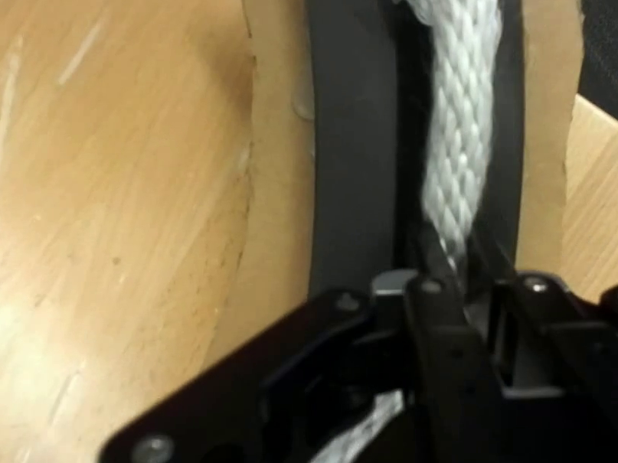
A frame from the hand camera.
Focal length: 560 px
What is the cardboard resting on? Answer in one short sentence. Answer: The cardboard is on a light wooden surface.
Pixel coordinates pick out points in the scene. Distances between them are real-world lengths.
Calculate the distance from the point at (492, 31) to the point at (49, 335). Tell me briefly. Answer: I'd say 23 cm.
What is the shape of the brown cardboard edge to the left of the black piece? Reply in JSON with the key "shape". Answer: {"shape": "long, gently curved strip"}
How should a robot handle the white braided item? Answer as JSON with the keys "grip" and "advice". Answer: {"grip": "pinch it firmly from both sides", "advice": "move it slowly and allow for it bending, since it looks flexible"}
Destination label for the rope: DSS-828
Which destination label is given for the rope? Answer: DSS-828
